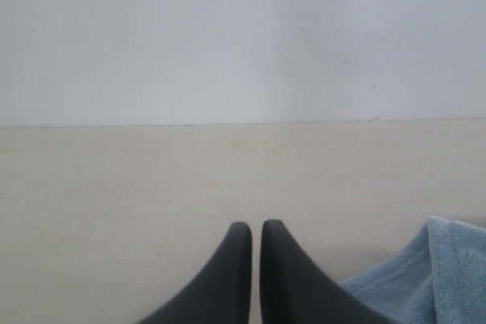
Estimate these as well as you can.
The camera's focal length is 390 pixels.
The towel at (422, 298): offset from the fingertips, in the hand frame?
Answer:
Should be 5.9 inches to the right, 6.7 inches down and 7.7 inches forward.
